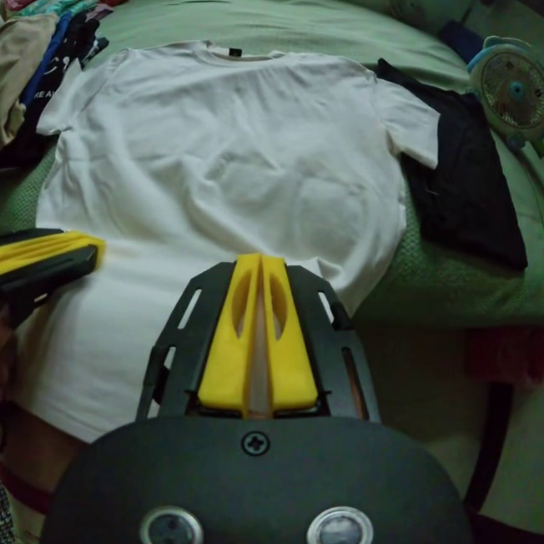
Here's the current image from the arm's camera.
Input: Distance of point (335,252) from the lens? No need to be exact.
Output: Looks like 240 mm.
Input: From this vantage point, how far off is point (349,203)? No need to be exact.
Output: Approximately 252 mm.
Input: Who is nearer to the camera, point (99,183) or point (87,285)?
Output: Point (87,285), by the look of it.
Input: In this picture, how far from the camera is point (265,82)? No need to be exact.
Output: I'd estimate 291 mm.
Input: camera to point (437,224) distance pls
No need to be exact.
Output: Depth: 244 mm.
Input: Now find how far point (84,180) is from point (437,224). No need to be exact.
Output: Just about 454 mm.
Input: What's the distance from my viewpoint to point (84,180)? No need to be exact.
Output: Around 230 mm.
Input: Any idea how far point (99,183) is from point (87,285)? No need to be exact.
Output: roughly 136 mm
